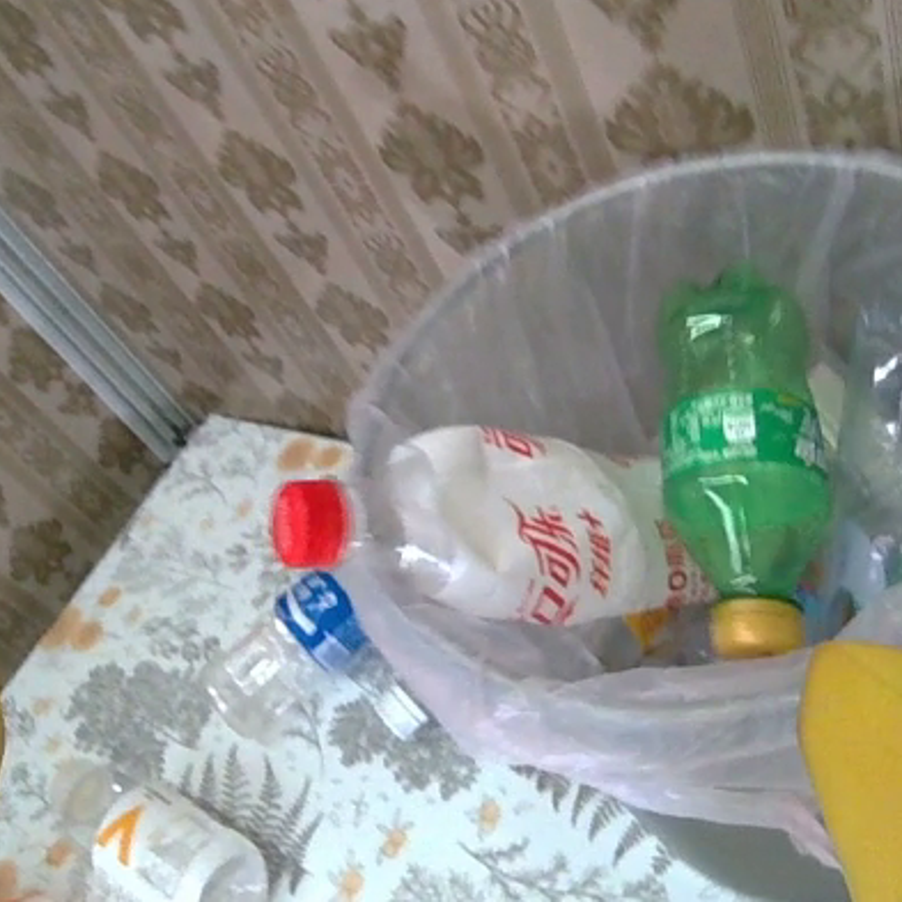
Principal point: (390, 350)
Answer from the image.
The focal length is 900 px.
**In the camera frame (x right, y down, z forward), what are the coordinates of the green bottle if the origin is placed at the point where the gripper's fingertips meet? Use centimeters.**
[13.0, 1.5, 23.4]

